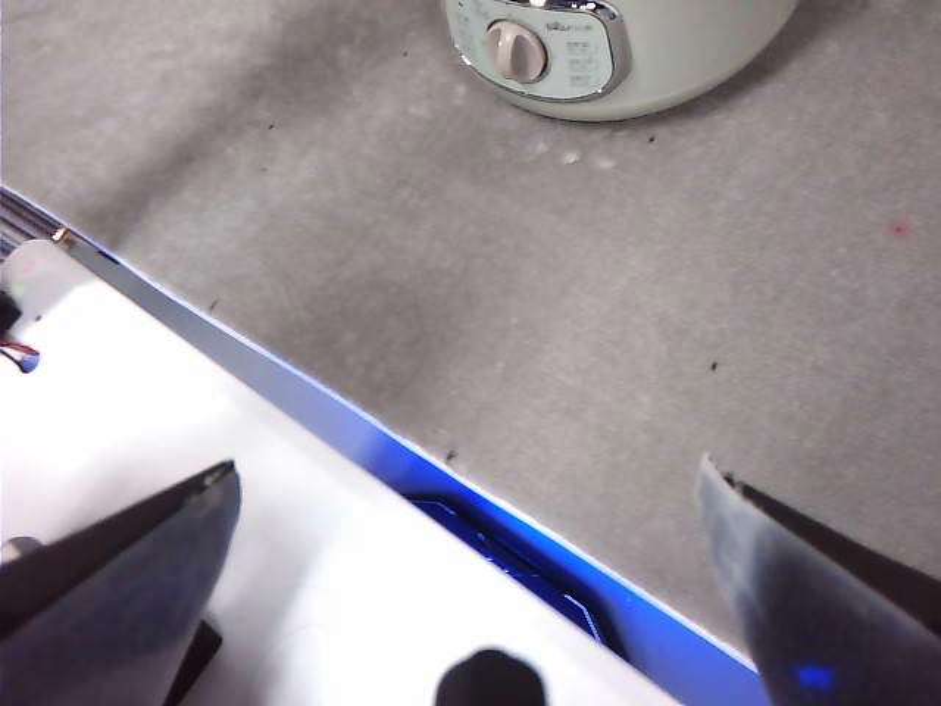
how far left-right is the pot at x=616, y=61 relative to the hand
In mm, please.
right: 77 millimeters
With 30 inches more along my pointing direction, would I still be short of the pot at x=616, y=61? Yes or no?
no
